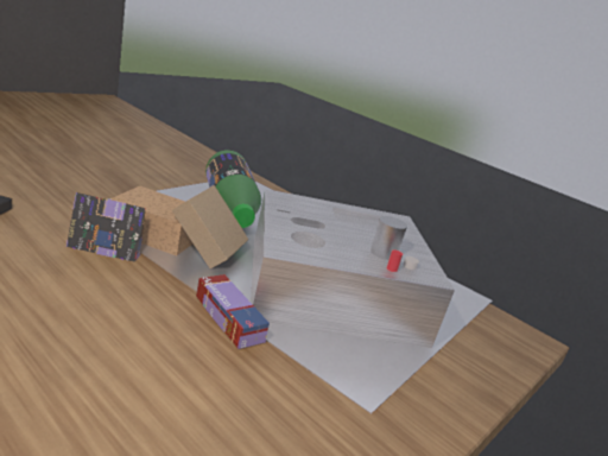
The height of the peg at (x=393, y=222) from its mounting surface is 4.0 cm.
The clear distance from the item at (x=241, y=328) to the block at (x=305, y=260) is 0.4 cm.
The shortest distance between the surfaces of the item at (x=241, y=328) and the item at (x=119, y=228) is 9.5 cm.
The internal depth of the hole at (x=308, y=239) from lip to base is 0.9 cm.
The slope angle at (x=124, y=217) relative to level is 73°.
